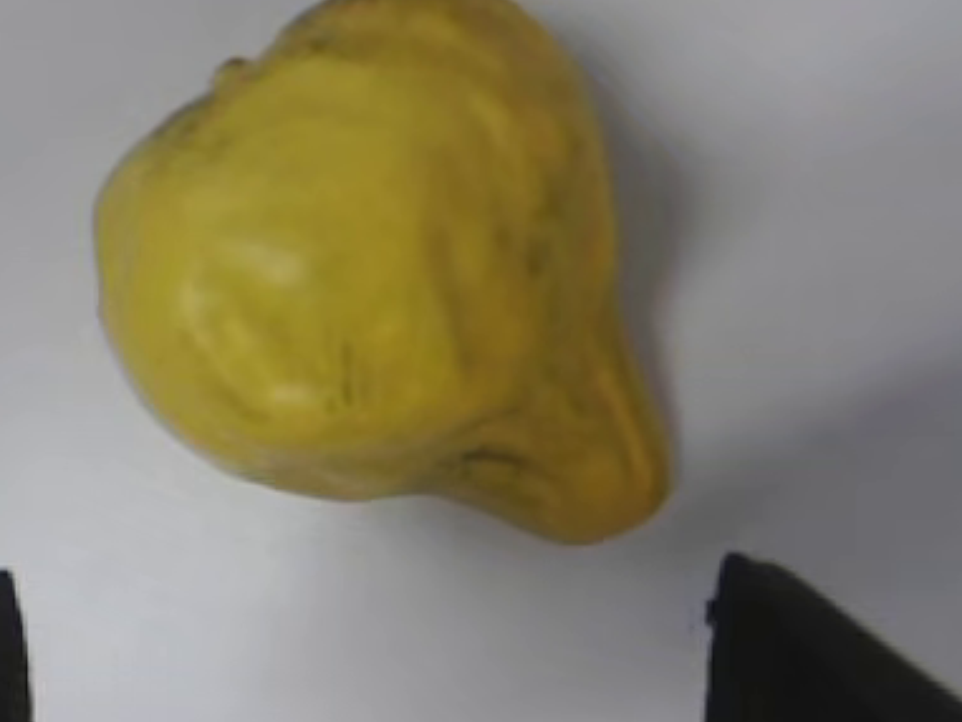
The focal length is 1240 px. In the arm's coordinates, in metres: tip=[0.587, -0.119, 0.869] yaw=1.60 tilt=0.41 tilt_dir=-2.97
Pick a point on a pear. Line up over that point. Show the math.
Pear: at (372, 251)
Where the gripper would land: (388, 530)
Error right in the picture ≈ 0.000 m
Error up in the picture ≈ 0.040 m
Picture right, in the arm's axes = (cos(yaw), sin(yaw)) = (cos(1.60), sin(1.60)) = (-0.029, 1.000)
Picture up, in the arm's axes = (-sin(yaw), cos(yaw)) = (-1.000, -0.029)
Move = error right × picture right + error up × picture up = 0.000 × (-0.029, 1.000) + 0.040 × (-1.000, -0.029) = (-0.040, -0.001) m
Goal = tip + move = (0.587, -0.119) + (-0.040, -0.001) = (0.547, -0.120) m
Distance to move = √((-0.040)² + (-0.001)²) = 0.040 m
Lined up already (within 0.02 m)? 0.040 ≥ 0.02, so no
